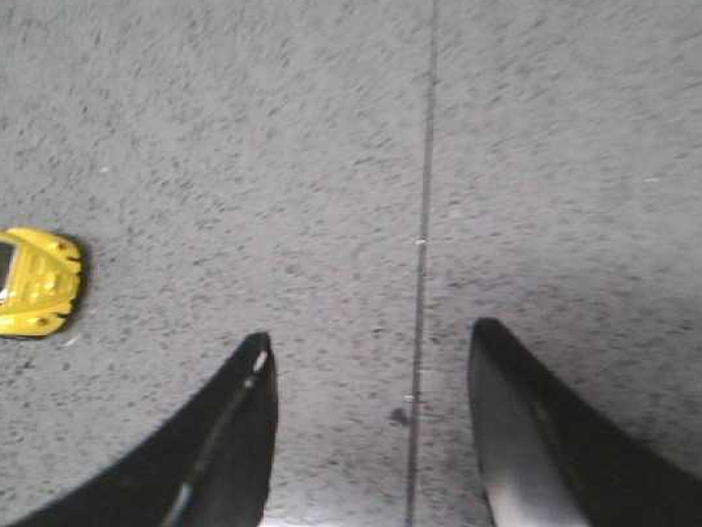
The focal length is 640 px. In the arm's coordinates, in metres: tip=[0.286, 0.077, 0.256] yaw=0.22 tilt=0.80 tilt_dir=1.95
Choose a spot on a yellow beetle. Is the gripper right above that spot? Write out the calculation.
Yellow beetle: at (15, 275)
Going straight down, the gripper lands at: (445, 438)
Error right in the picture ~ -0.168 m
Error up in the picture ~ 0.065 m
Picture right, in the arm's axes = (cos(yaw), sin(yaw)) = (cos(0.22), sin(0.22)) = (0.976, 0.218)
Picture up, in the arm's axes = (-sin(yaw), cos(yaw)) = (-0.218, 0.976)
Move = error right * picture right + error up * picture up = -0.168 * (0.976, 0.218) + 0.065 * (-0.218, 0.976) = (-0.178, 0.027) m
Target = tip + move = (0.286, 0.077) + (-0.178, 0.027) = (0.108, 0.104) m
Length of the move = sqrt((-0.178)**2 + 0.027**2) = 0.180 m
Lined up (within 0.02 m)? 0.180 >= 0.02, so no
